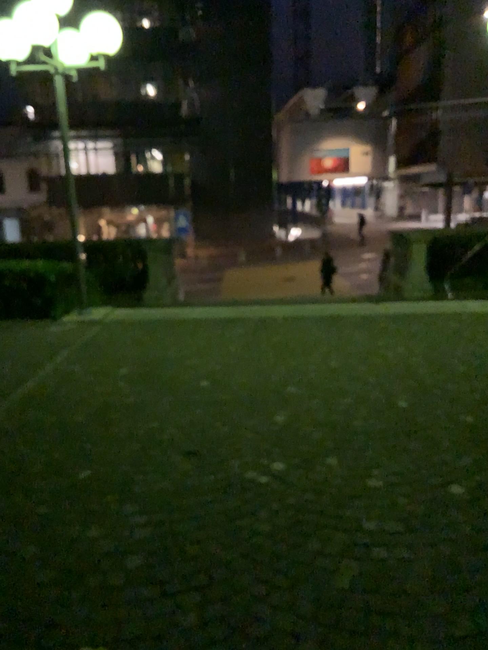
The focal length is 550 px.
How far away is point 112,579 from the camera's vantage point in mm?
2291

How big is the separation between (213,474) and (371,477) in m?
0.88

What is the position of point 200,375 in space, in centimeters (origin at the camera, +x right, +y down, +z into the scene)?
(-38, 52, 494)

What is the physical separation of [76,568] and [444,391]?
308cm

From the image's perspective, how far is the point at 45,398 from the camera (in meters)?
4.42

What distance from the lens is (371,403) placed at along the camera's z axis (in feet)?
13.6

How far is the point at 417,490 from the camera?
2.90 m

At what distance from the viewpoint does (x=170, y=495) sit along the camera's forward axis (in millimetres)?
2916

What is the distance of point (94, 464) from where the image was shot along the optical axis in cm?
329

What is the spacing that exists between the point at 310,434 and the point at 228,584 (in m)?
1.53

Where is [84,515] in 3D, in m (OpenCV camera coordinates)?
(-0.80, 0.99, 2.76)

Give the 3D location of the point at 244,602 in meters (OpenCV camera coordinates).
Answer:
(0.00, 1.09, 2.12)

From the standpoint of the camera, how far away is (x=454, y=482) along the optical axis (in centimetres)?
296

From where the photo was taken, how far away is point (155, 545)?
250 centimetres

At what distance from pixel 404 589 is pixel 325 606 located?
34 centimetres

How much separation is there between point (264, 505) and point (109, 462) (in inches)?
41.5

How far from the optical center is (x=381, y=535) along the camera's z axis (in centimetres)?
251
